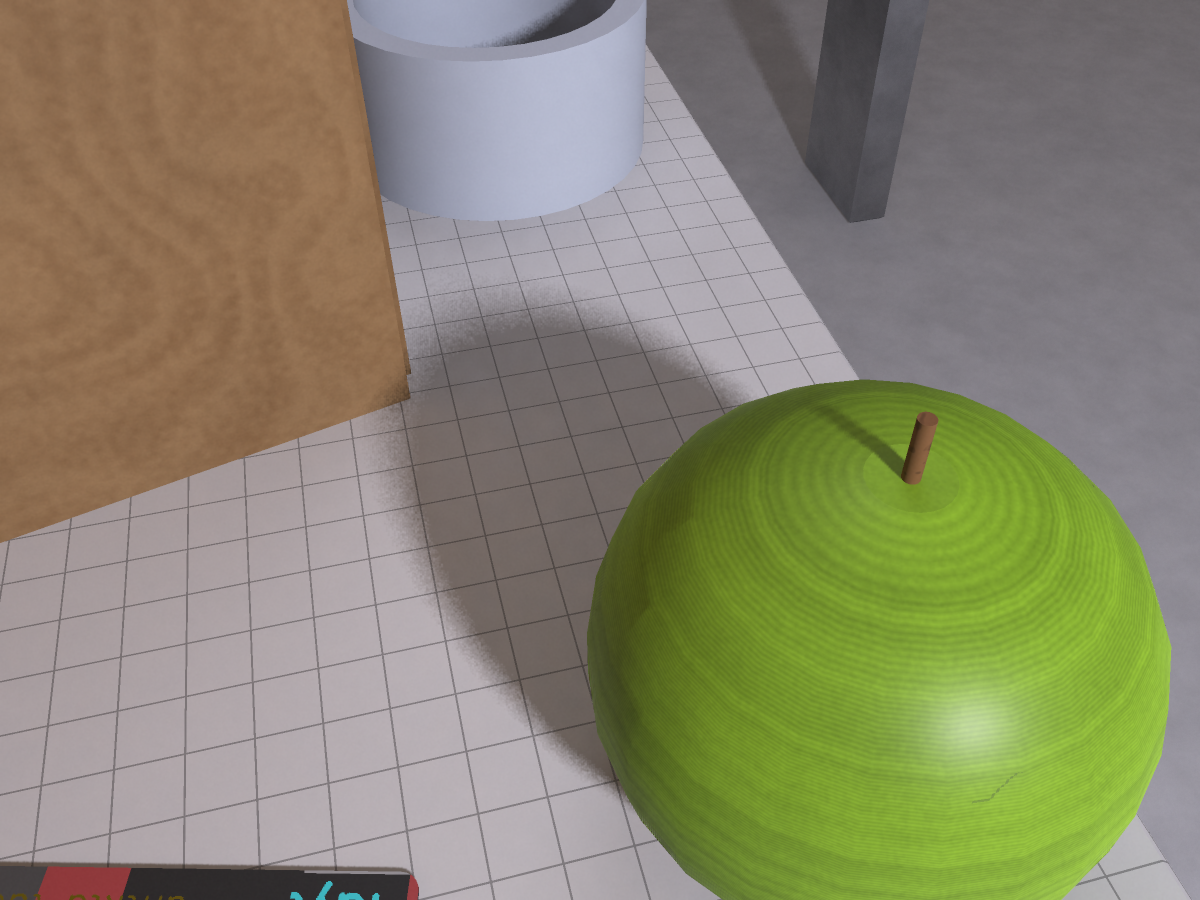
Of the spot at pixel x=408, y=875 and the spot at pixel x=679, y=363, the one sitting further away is the spot at pixel x=679, y=363.
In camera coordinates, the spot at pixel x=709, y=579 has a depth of 137 millimetres.
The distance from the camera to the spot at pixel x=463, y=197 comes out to 309 millimetres.
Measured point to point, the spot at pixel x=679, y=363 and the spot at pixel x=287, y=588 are 108 millimetres apart.
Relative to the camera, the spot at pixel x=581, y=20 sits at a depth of 346 millimetres.
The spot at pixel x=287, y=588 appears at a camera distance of 221 millimetres.
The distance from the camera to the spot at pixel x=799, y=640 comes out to 128 millimetres.
